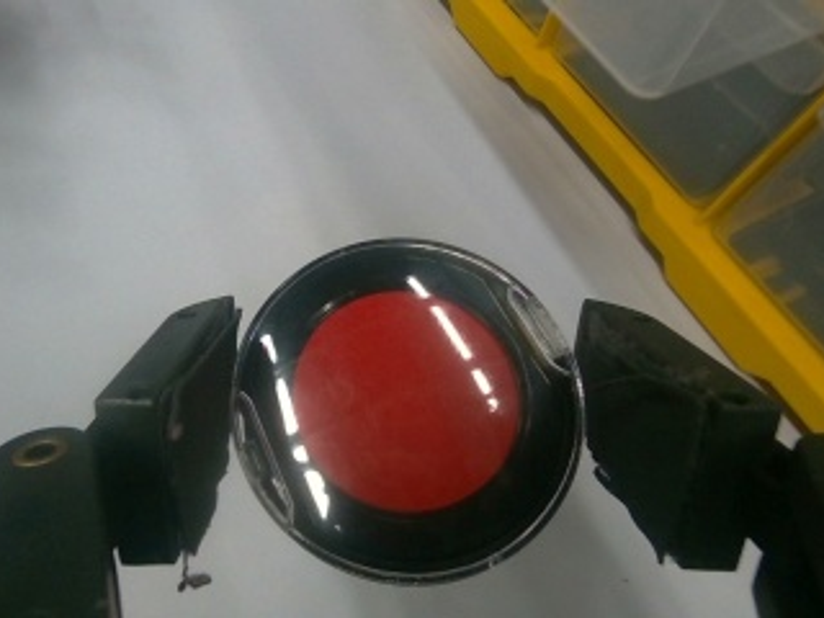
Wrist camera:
Want the yellow organizer at x=773, y=351 closer to the image centre? Push it from which side, left or right? right
After exchanging the two side halves of this picture, would the left half contain the part of the yellow organizer at x=773, y=351? yes
